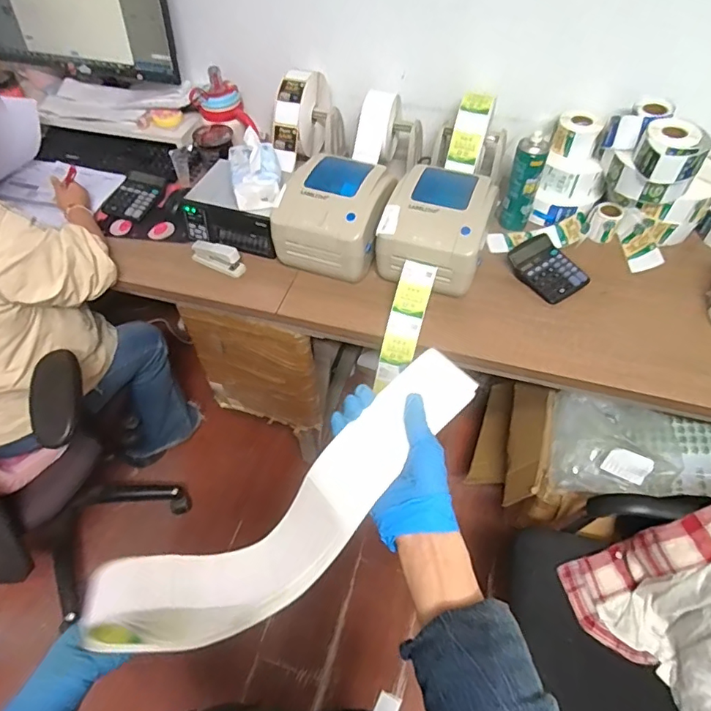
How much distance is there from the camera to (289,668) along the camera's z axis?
1.330m

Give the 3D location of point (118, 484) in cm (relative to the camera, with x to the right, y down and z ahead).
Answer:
(-75.2, 40.8, 160.1)

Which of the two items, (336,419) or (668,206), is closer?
(336,419)

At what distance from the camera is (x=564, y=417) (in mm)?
1202

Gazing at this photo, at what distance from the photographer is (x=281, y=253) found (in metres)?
1.066

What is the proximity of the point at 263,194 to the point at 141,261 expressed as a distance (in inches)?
13.59

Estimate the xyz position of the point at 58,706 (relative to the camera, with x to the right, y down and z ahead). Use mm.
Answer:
(-255, 302, 434)

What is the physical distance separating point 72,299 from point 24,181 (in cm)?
60.6

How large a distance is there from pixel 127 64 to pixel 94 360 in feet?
2.553

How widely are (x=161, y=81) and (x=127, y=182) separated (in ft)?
0.930

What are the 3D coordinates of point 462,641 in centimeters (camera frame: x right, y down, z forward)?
(8.0, 21.4, 37.8)

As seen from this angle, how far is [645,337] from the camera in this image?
3.216 ft

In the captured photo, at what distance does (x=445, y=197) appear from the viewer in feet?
3.758

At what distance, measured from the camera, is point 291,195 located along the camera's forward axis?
3.311ft

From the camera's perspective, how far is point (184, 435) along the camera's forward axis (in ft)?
5.630

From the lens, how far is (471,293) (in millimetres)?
1057

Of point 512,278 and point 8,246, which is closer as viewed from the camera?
point 8,246

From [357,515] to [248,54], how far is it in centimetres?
131.4

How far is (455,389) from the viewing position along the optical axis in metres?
0.522

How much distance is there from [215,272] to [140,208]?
30.8 cm

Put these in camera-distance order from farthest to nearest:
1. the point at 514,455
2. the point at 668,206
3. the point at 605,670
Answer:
the point at 514,455
the point at 668,206
the point at 605,670

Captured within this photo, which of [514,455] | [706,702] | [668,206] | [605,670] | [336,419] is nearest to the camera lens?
[336,419]

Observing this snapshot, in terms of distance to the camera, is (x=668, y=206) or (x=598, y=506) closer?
(x=598, y=506)
